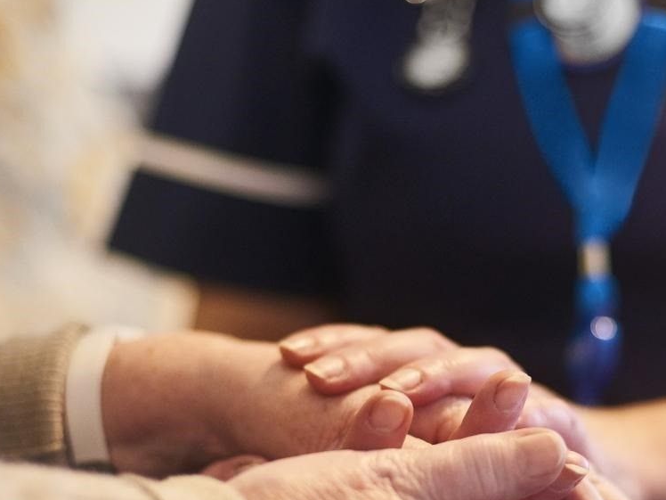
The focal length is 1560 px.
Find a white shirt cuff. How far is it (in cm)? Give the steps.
Position in the image: (89, 393)
Opposite edges: (78, 465), (100, 328)
Size in pixels = sqrt((100 - 78)^2 + (465 - 328)^2) = 139 px
True size: about 6.0 cm
Depth = focal length * true size / size in pixels = 1560 * 6.0 / 139 = 67.3 cm
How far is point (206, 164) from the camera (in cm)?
89.0
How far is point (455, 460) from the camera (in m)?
0.603
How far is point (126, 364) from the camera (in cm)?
67.7
